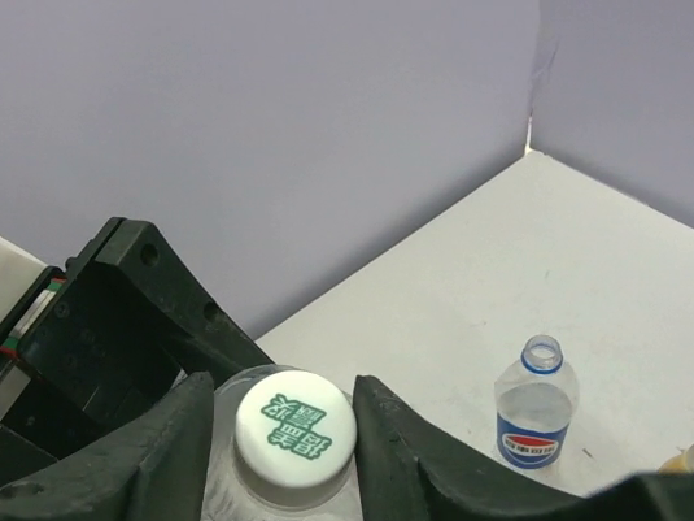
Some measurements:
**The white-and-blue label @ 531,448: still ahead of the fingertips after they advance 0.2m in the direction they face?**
No

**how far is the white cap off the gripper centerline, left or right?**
Right by 0.003m

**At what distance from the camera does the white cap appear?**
0.133m

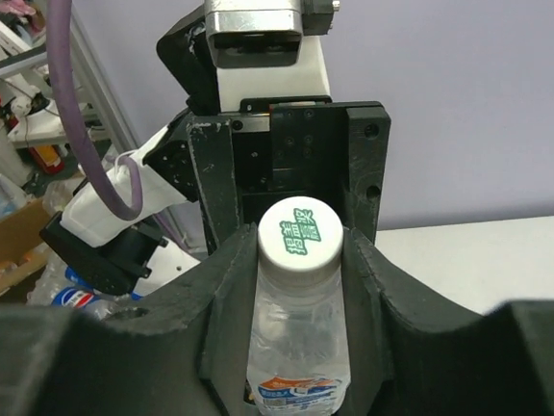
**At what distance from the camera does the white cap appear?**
0.137m

